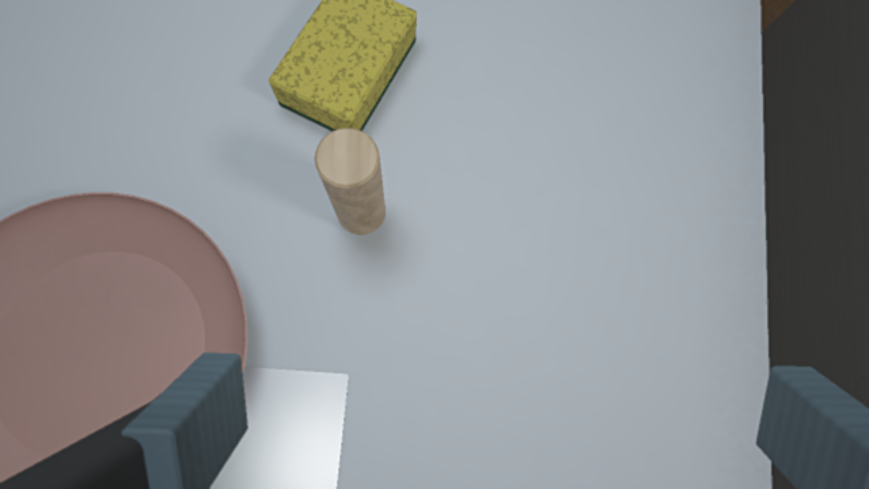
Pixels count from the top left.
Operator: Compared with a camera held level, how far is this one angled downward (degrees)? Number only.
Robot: 75
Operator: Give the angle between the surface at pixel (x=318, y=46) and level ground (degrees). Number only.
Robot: 0
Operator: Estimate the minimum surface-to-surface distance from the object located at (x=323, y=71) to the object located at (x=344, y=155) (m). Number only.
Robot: 0.035
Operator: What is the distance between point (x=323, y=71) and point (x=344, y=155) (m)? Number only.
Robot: 0.104
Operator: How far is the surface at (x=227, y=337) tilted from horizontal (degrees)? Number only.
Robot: 30
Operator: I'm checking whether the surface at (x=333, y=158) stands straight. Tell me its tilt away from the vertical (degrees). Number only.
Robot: 90
